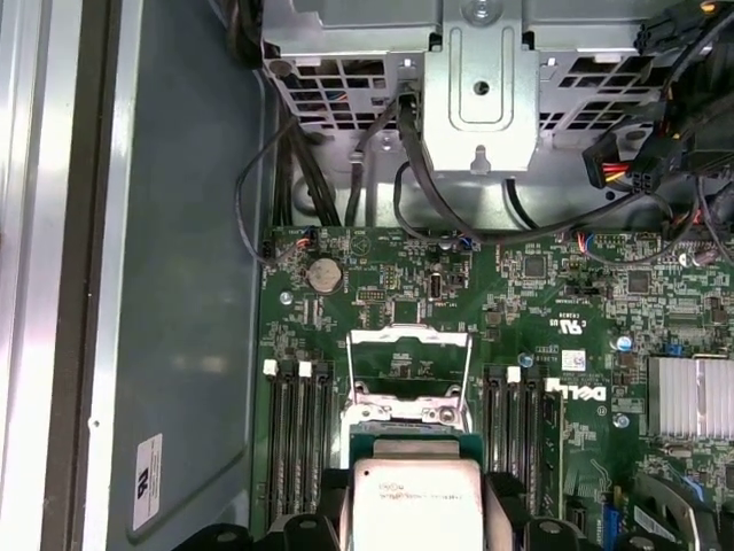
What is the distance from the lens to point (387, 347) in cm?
26.8

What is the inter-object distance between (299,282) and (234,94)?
0.109 meters

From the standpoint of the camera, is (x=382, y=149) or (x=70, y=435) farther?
(x=382, y=149)

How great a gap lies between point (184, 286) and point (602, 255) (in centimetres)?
22.6

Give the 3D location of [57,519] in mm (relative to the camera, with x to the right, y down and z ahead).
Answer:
(-85, 65, 124)

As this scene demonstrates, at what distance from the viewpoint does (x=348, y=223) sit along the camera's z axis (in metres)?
0.286

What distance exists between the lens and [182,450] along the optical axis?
191mm

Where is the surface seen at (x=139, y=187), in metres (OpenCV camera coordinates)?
(-0.074, -0.031, 0.148)

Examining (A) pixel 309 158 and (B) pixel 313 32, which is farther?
(A) pixel 309 158

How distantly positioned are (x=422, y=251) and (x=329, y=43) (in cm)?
12.3

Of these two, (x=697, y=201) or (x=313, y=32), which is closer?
(x=313, y=32)

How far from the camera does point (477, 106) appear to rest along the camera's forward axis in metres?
0.190

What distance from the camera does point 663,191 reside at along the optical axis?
26.1cm

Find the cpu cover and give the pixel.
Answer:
(408, 335)

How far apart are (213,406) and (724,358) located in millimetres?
275

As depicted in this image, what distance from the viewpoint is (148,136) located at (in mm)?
153

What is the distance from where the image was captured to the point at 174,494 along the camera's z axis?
18.4 centimetres

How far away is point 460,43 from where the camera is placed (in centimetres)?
19.2
